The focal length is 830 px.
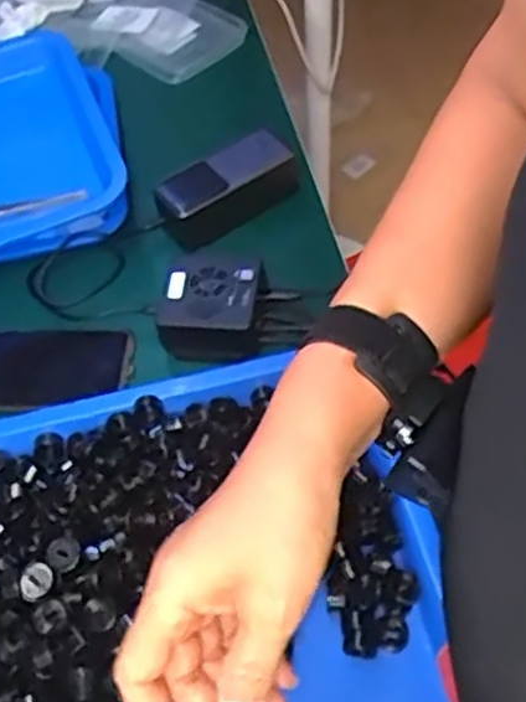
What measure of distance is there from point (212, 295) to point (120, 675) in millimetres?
348

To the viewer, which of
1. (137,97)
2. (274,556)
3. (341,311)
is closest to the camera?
(274,556)

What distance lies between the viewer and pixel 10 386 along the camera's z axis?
67.6 cm

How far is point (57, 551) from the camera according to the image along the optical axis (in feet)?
1.694

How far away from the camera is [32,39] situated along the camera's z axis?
762mm

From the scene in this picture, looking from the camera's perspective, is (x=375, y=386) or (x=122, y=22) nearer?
(x=375, y=386)

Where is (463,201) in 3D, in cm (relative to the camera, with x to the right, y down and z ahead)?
(9.2, -6.9, 37.6)

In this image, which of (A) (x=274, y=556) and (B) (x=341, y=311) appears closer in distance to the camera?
(A) (x=274, y=556)

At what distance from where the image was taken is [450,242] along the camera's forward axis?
0.375 m

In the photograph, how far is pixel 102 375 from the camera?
26.68 inches

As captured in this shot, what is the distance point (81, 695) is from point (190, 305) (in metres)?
0.279

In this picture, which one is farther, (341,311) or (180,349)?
(180,349)

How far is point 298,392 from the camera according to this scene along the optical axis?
372 millimetres

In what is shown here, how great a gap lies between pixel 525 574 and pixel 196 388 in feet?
1.179

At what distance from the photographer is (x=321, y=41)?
109.8cm

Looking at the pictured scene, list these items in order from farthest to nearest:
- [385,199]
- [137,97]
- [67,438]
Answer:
[385,199]
[137,97]
[67,438]

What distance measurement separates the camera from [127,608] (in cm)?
50.2

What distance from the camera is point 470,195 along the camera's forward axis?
37.4 centimetres

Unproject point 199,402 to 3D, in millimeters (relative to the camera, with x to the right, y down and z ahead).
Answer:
(-47, 38, 620)

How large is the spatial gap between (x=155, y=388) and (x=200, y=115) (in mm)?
364

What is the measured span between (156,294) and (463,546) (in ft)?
1.378

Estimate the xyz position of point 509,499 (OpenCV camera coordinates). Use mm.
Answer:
(90, 54, 309)

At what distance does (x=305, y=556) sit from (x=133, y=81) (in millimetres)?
642
